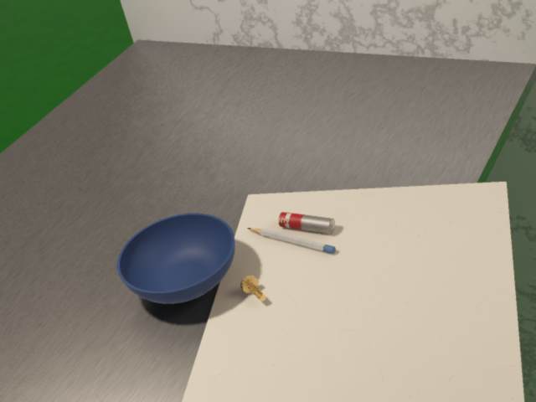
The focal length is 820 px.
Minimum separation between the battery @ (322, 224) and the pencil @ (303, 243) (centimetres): 1.1 centimeters
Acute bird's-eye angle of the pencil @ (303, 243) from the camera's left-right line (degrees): 33°
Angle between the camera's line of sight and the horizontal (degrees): 36°
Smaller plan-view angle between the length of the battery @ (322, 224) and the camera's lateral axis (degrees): 26°
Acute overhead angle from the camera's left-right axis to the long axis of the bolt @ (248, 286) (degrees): 59°
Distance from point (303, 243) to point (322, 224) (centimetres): 3.1 centimeters
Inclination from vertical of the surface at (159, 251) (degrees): 45°
